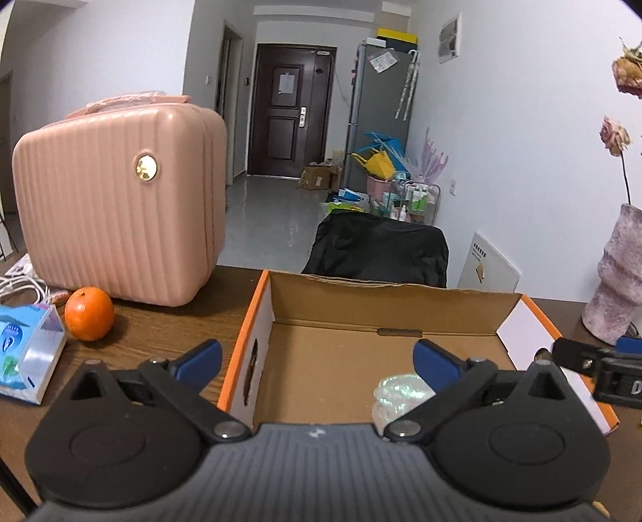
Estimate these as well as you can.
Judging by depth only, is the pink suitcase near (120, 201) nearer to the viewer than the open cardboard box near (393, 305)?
Yes

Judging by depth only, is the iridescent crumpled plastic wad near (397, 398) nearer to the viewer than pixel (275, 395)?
Yes

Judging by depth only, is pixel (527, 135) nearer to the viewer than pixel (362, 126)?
Yes

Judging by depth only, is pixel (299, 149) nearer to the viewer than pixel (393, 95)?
No

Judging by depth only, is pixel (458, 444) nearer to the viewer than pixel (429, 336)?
Yes

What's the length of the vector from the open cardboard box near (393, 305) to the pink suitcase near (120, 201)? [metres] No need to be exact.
0.33 m

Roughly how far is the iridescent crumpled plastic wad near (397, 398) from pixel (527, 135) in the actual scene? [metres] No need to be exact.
1.21 m

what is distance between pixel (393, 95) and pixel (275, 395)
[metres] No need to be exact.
2.87 m

